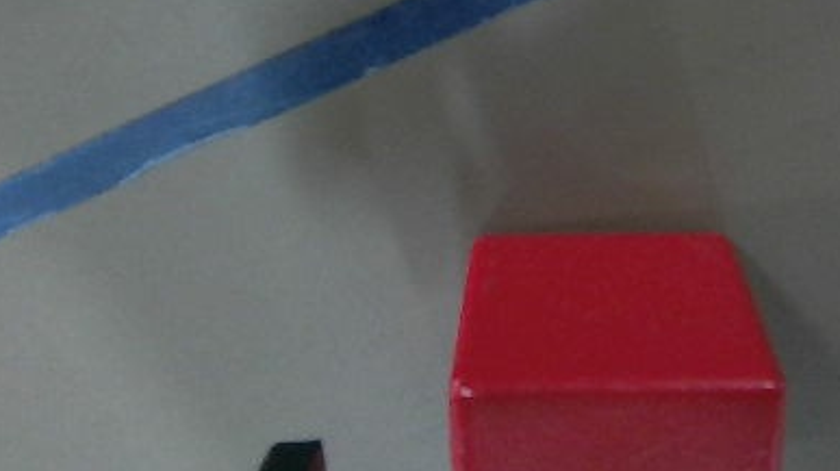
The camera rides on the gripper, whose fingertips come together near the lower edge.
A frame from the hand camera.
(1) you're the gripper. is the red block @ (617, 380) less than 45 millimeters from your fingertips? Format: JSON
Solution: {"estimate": true}
